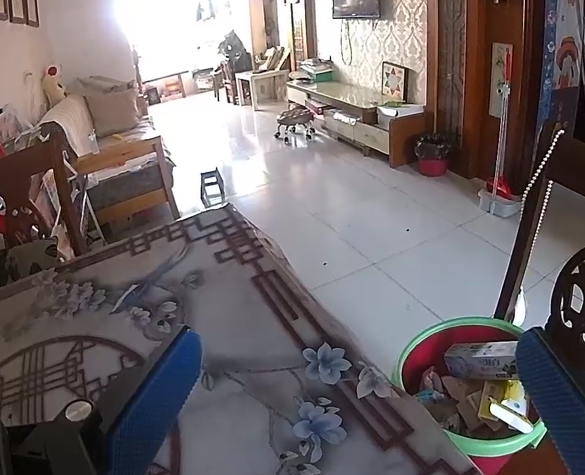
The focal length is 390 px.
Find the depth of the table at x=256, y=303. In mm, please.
Approx. 587 millimetres.
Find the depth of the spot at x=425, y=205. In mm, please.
Approx. 2289 millimetres.
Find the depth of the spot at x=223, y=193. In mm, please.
Approx. 2766 millimetres.
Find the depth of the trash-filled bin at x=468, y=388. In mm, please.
Approx. 565 millimetres.
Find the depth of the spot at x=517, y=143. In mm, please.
Approx. 2052 millimetres.
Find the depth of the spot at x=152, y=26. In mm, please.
Approx. 4837 millimetres.
